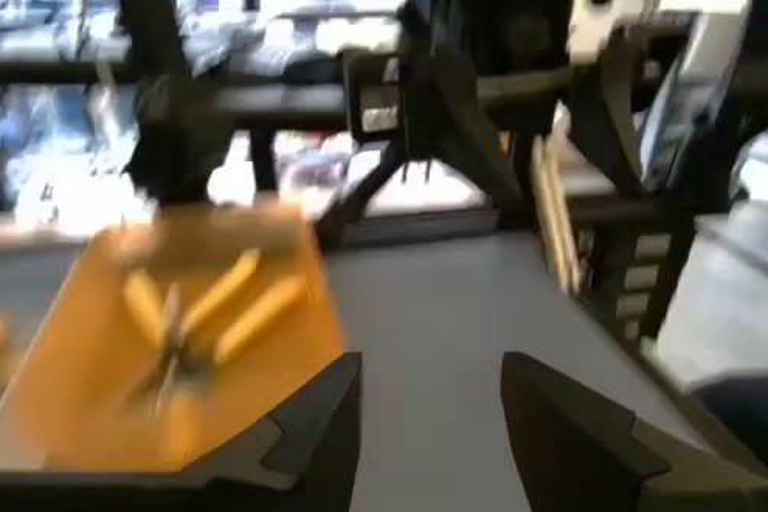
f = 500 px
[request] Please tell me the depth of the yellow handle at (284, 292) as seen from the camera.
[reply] Approx. 444 mm.
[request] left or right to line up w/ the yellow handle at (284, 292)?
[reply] Left.
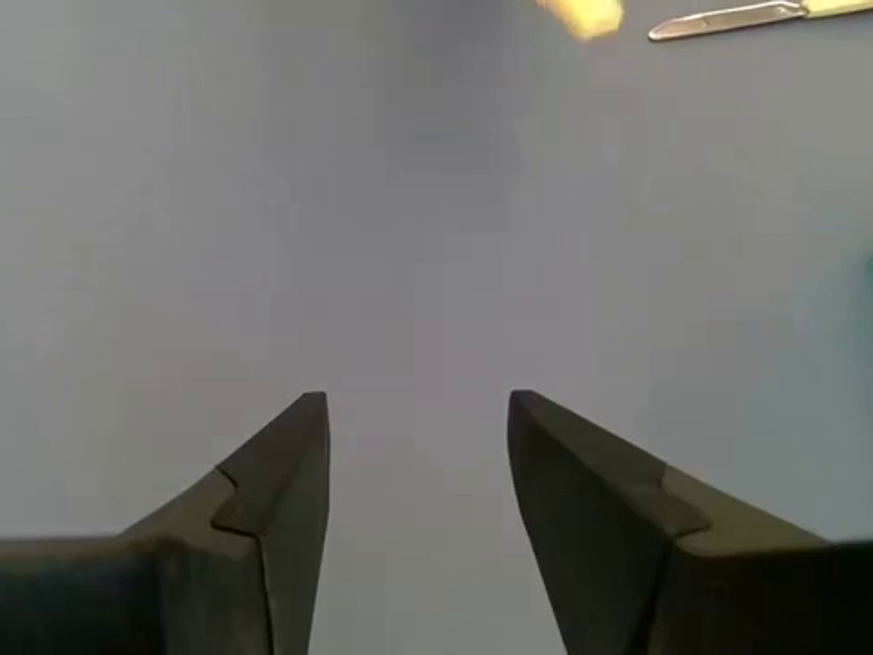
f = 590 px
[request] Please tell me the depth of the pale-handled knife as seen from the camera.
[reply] Approx. 336 mm.
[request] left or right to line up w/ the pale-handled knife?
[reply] Right.
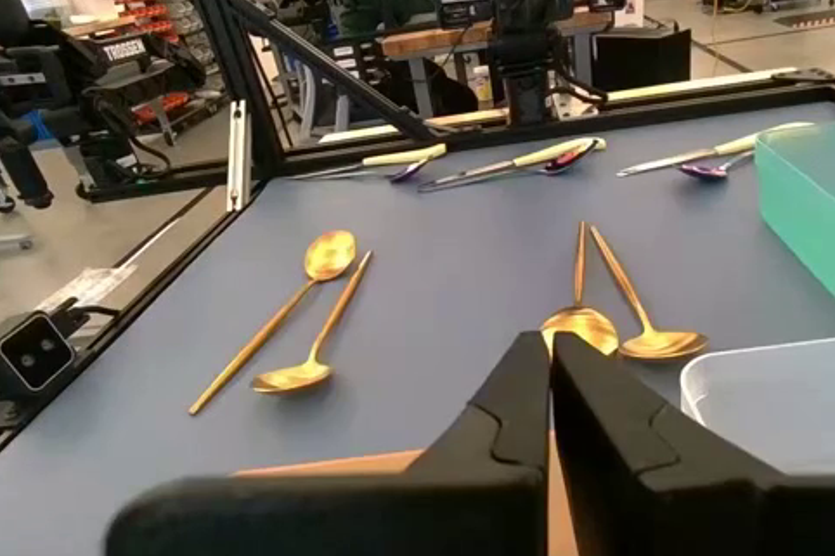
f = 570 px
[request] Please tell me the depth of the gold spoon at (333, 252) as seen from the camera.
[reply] Approx. 497 mm.
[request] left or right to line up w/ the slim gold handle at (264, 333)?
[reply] Left.
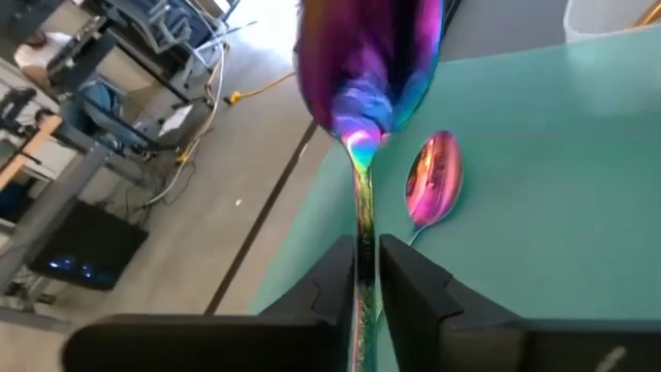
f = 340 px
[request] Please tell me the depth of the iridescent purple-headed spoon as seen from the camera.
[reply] Approx. 221 mm.
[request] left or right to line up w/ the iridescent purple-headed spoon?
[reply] Right.
